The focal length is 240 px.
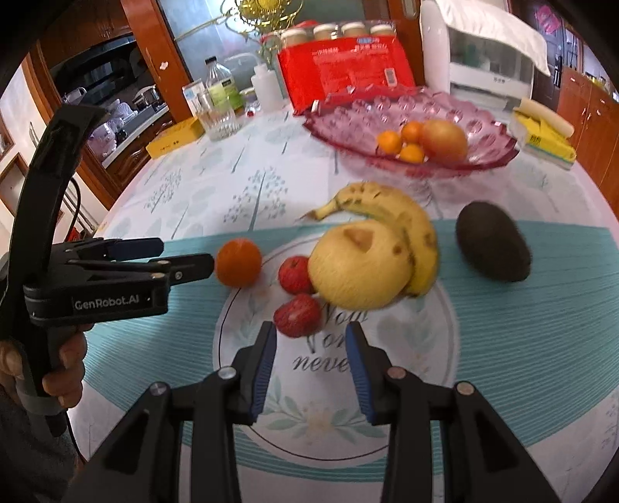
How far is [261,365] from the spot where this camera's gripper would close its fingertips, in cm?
4.9

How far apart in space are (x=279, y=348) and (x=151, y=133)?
5.832 feet

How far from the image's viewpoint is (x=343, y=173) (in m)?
0.284

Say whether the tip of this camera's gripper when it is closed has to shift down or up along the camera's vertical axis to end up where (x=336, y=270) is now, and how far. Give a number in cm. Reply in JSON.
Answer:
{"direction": "up", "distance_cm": 3.4}

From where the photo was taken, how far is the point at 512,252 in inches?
5.32

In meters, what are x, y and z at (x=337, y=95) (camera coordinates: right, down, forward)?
(0.041, -0.266, 0.297)

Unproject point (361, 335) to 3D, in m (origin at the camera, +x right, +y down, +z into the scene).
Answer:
(0.023, 0.032, 0.104)

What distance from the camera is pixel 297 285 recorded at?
0.600 ft

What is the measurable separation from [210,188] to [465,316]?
14.61 inches

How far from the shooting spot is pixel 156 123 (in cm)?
119.5

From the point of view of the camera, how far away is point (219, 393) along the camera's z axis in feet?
0.214

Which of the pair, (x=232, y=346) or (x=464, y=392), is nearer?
(x=464, y=392)

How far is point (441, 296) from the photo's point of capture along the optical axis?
17.4 centimetres

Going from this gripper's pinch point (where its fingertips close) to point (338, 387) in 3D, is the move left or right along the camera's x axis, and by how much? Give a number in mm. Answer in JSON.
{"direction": "right", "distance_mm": 19}

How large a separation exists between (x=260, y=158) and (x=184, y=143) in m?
0.333

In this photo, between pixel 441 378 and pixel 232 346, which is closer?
pixel 441 378

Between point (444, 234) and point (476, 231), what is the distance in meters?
0.056

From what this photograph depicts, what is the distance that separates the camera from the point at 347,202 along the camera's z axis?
227mm

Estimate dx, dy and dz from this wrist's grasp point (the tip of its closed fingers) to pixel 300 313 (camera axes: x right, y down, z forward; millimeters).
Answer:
(-8, -4, 30)

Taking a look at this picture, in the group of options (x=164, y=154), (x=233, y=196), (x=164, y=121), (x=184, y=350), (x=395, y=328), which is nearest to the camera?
(x=395, y=328)

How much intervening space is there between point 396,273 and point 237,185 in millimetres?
268

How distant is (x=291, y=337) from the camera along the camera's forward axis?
0.548 ft

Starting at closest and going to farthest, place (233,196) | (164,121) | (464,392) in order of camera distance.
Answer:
(464,392), (233,196), (164,121)

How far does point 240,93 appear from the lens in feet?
1.587

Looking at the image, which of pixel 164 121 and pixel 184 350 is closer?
pixel 184 350

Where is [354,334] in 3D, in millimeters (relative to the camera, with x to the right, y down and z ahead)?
(20, 31, 105)
